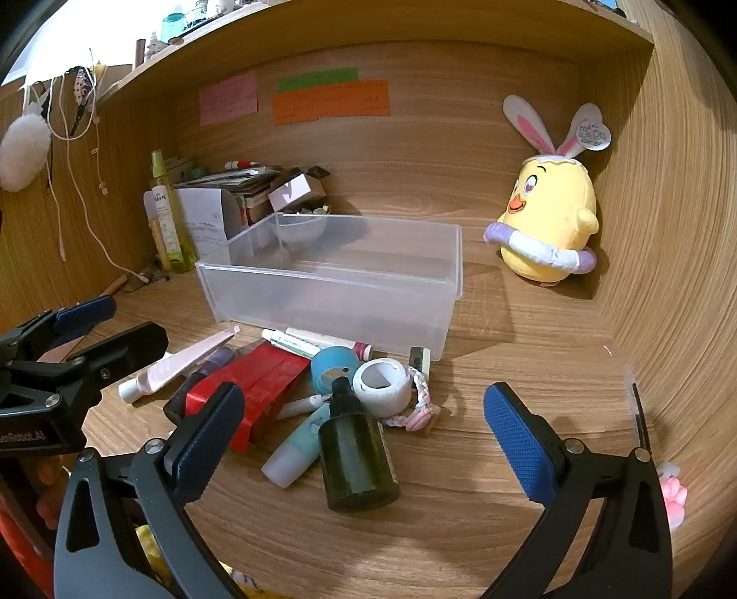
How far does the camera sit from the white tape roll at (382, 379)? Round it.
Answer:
8 inches.
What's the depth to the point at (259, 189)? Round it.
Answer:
16 inches.
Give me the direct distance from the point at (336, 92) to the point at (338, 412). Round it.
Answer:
18 inches.
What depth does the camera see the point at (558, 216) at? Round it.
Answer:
10 inches.
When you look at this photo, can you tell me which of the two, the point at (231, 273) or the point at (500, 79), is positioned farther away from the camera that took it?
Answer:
The point at (500, 79).
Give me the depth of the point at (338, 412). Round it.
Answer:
7 inches.
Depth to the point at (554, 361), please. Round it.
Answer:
9 inches.
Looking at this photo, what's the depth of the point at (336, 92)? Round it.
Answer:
14 inches.
